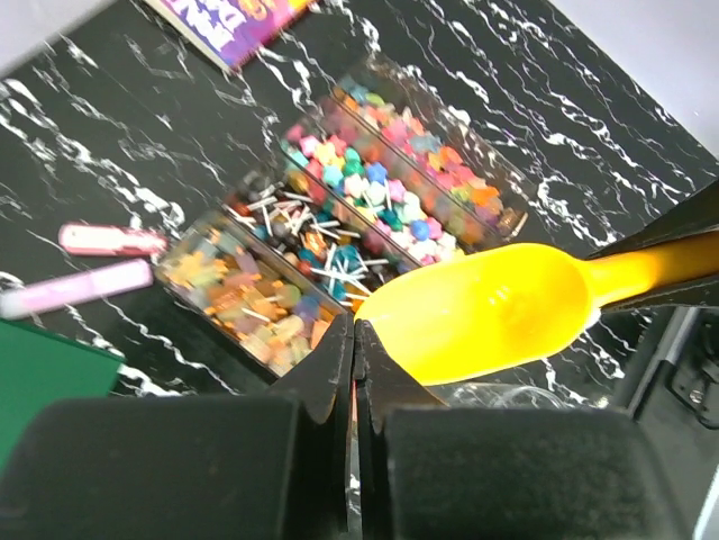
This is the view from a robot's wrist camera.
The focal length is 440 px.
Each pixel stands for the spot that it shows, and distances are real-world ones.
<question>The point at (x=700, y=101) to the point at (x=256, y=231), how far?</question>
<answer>Approximately 0.648 m</answer>
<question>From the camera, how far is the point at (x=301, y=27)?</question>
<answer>Approximately 0.502 m</answer>
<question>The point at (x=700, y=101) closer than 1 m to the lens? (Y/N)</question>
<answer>Y</answer>
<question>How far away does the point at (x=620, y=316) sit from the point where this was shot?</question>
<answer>Approximately 0.535 m</answer>
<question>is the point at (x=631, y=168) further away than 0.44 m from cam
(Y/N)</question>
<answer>Y</answer>
